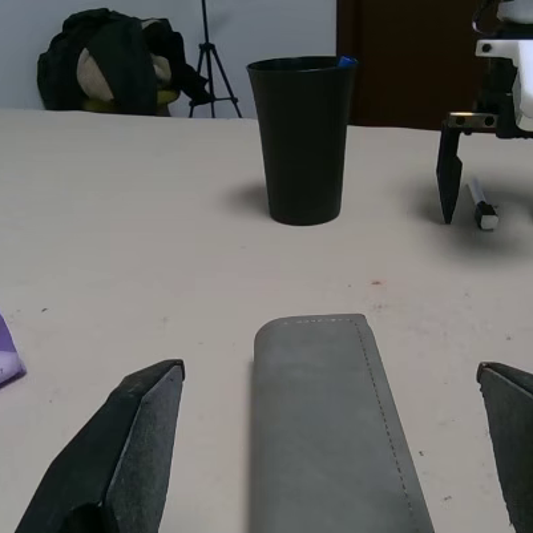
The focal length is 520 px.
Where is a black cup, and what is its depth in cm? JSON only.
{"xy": [302, 93], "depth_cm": 35.3}
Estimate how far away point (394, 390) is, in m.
0.247
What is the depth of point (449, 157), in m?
0.365
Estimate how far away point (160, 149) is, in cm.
64.0
